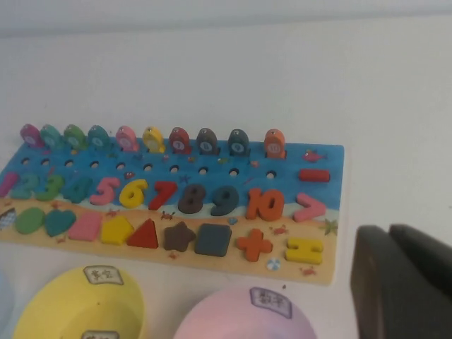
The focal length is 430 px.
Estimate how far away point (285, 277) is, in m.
0.406
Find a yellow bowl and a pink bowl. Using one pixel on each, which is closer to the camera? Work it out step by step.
Yellow bowl: pixel (78, 304), depth ≈ 42.3 cm
Pink bowl: pixel (247, 321), depth ≈ 38.4 cm
Depths: 38.4 < 42.3
Answer: pink bowl
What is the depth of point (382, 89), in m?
0.549
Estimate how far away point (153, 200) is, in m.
0.494
